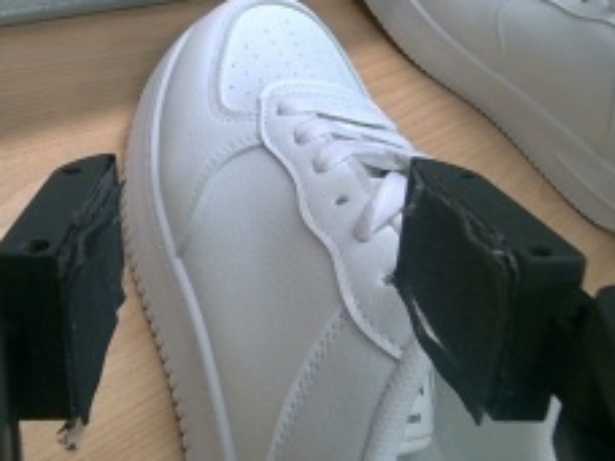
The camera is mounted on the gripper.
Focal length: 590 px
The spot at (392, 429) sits 0.132 meters from the camera.
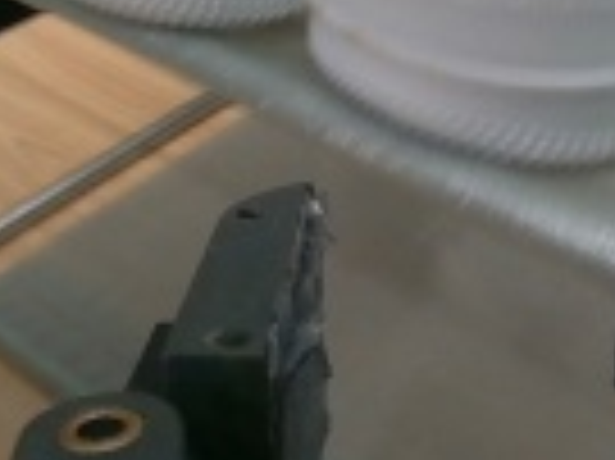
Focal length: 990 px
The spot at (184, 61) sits 0.214 meters from the camera.
